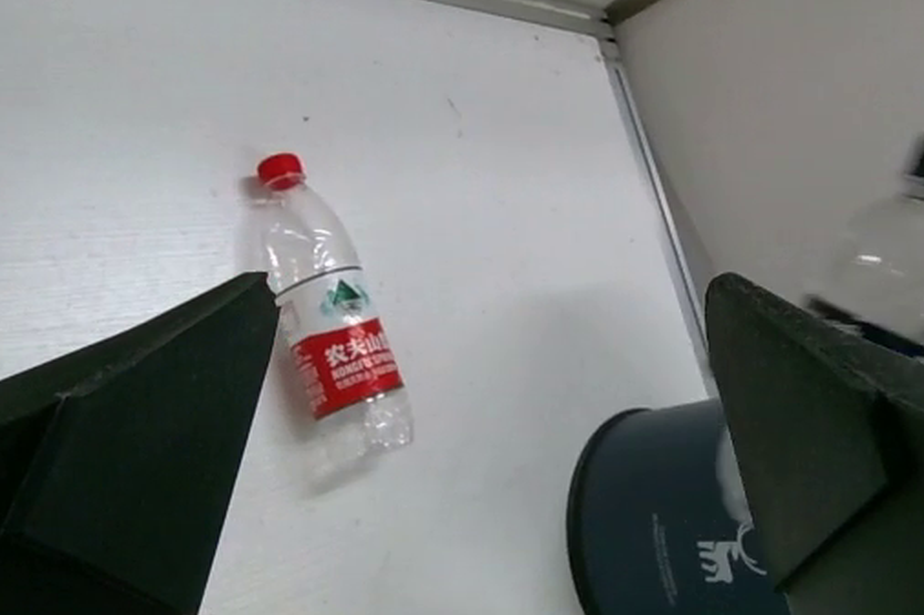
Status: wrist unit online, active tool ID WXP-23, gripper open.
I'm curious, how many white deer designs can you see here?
There is one white deer design in view.

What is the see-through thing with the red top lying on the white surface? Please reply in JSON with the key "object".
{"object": "plastic bottle"}

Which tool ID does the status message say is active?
The active tool ID is WXP-23.

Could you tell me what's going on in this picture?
A clear plastic bottle with a red cap and a red label lies on a white surface, between two dark gripper fingers. Near the lower right is a dark blue rounded container with a white deer design. At the right edge there is also a blurry, clear object with a dark top, partly out of view.

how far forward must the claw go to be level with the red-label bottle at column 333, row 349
Approximately 14.3 centimetres.

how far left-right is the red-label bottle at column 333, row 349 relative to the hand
11.4 centimetres to the left, more or less.

